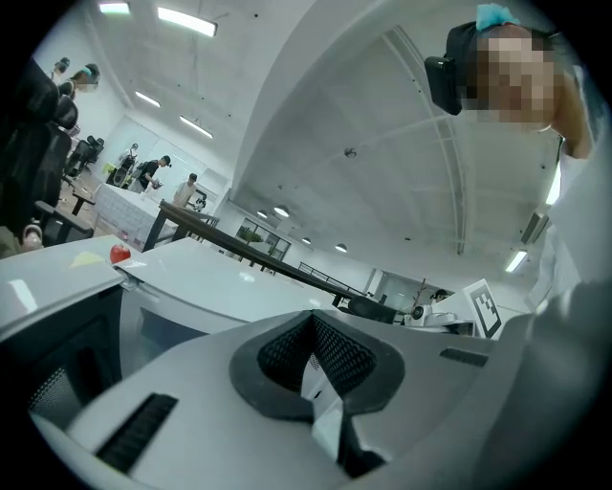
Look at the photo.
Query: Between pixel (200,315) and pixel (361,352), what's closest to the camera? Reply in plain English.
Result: Pixel (361,352) is closer to the camera.
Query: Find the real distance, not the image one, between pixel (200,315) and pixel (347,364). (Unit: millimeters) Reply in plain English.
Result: About 126mm, straight-line.
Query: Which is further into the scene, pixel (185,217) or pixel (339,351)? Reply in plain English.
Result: That's pixel (185,217).
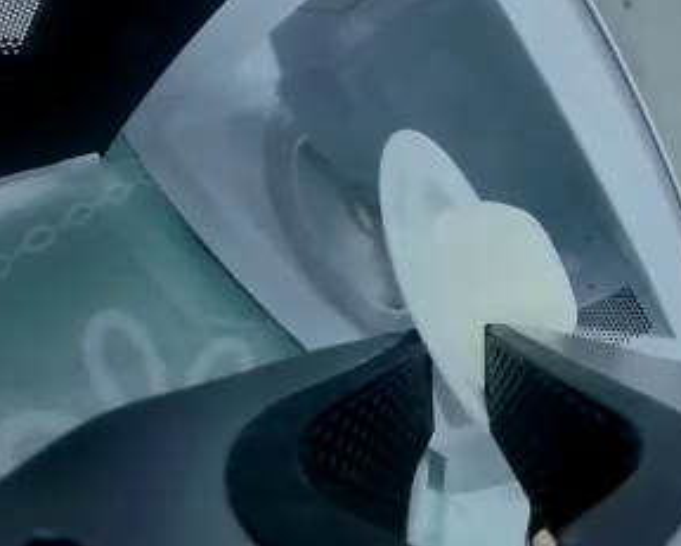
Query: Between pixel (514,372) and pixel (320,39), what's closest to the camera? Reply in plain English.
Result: Pixel (514,372) is closer to the camera.
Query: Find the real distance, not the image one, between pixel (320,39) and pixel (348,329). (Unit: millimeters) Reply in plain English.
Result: About 253mm, straight-line.
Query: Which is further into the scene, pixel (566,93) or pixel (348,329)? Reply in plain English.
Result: That's pixel (348,329).
